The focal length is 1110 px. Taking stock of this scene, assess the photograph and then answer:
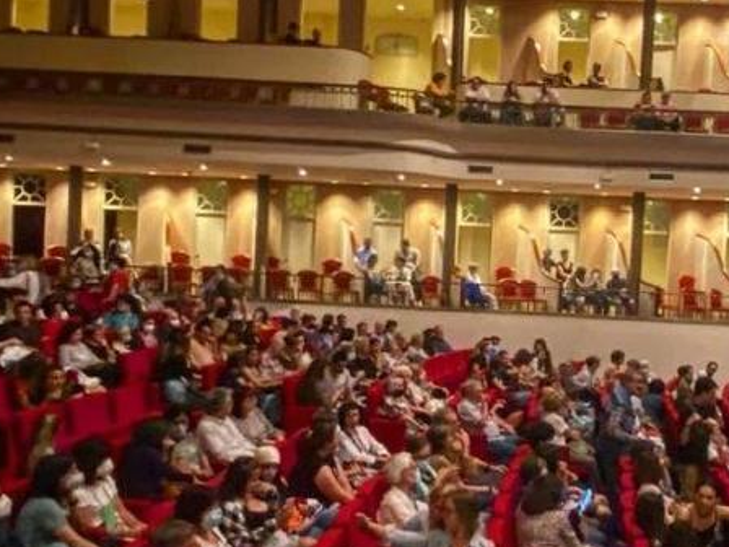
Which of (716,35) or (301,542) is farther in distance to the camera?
(716,35)

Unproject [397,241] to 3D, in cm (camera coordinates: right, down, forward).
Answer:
(67, -59, 2098)

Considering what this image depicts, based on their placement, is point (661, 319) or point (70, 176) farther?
point (70, 176)

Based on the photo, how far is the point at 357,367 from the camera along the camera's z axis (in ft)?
33.3

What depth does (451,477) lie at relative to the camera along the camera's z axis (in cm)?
560

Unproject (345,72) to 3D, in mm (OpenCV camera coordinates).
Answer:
(-263, -3365, 18987)

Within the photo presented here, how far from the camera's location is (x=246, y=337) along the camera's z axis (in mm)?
10768

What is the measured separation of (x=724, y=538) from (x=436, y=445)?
180 centimetres

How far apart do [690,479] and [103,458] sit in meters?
3.24

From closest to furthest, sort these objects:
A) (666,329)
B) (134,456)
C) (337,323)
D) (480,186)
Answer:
(134,456) → (337,323) → (666,329) → (480,186)

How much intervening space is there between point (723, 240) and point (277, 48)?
28.4 feet

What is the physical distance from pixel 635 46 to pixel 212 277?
9386mm

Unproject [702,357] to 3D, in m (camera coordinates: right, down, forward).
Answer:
(5.24, 1.30, 16.76)

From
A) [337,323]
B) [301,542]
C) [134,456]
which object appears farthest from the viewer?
[337,323]

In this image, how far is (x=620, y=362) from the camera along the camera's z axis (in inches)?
471

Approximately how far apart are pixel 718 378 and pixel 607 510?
37.8 feet

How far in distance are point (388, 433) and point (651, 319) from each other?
31.6ft

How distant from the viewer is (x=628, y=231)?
19988mm

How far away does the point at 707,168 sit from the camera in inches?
690

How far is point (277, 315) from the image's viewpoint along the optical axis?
53.1 ft

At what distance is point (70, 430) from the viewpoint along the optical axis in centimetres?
715

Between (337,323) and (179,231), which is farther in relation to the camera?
(179,231)

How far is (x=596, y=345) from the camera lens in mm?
17119
